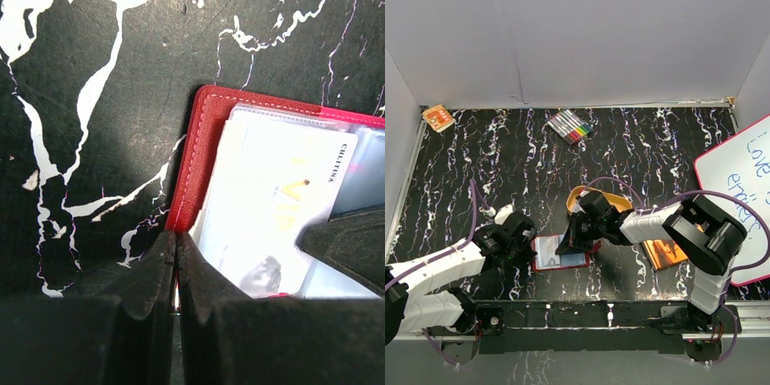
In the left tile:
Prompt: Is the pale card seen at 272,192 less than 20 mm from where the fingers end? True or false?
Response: false

